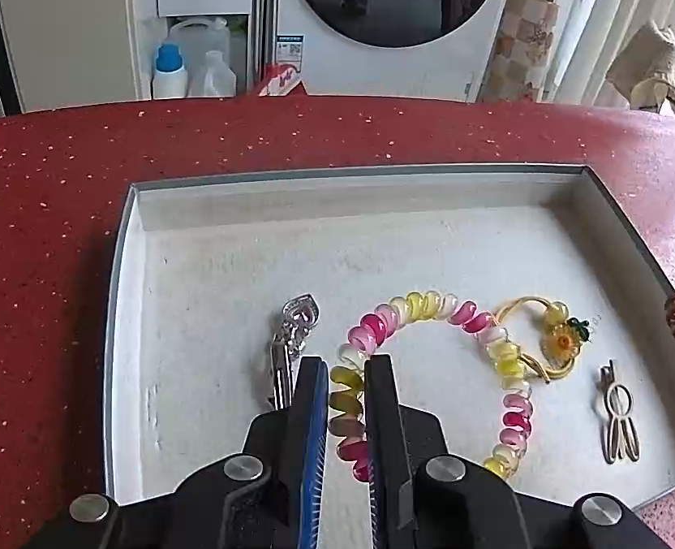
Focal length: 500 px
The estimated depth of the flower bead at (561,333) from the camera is 24.6cm.
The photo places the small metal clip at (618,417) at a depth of 22.1cm.
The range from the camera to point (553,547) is 6.6cm.
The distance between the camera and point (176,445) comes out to 20.1cm.
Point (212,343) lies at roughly 23.5cm from the camera.
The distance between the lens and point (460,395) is 22.9cm.
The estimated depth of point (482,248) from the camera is 29.2cm.
